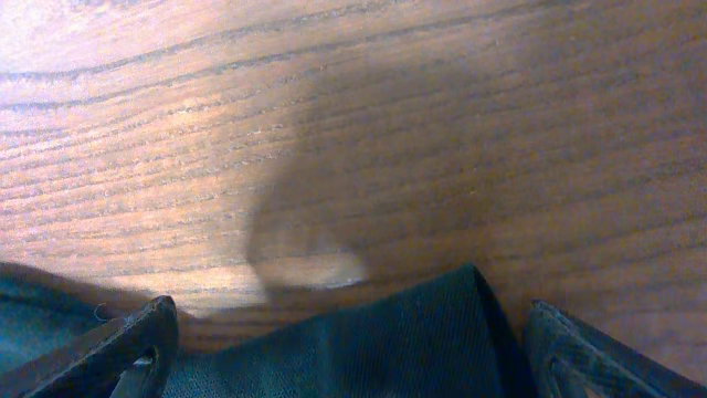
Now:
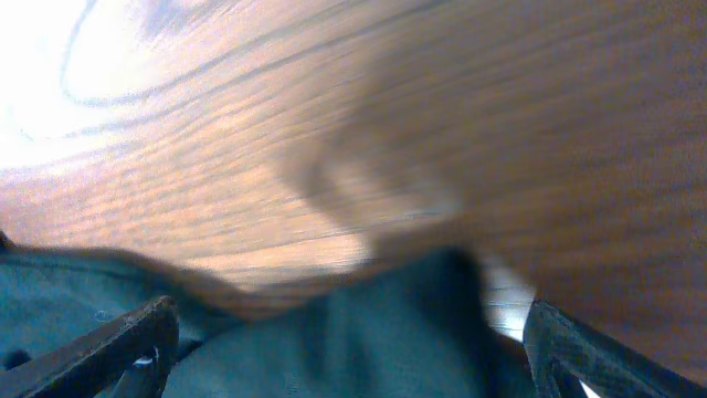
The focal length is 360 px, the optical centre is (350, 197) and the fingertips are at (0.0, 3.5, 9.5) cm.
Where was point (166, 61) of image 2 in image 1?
[106, 38]
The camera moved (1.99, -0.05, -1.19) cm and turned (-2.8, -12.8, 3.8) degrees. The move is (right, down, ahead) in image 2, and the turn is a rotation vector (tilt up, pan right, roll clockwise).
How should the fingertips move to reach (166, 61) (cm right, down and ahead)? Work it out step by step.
Match in image 1: (106, 38)
Lens distortion: small
Corrected for the turn = (106, 38) rotated by (2.8, 12.8, -3.8) degrees = (197, 49)
Shift in x = 197 − 166 = 31 px
Pixels from centre = 197 − 350 = -153 px
Depth = (focal length × move right − pixels from centre × move ahead) ÷ shift = (360 × 1.99 − (-153) × (-1.19)) ÷ 31 = (716.4 − 182.07) ÷ 31 = 534.33 ÷ 31 = 17.2 cm
Right of the camera = (x − centre x) × depth ÷ focal length = (166 − 350) × 17.2 ÷ 360 = -8.8 cm
Down from the camera = (y − centre y) × depth ÷ focal length = (61 − 197) × 17.2 ÷ 360 = -6.5 cm
From the fingertips = (right, down, depth) − fingertips = (-8.8, -6.5, 17.2) − (0.0, 3.5, 9.5) = (-8.8, -10.0, 7.7) cm
Would the fingertips close on that exact spot? no
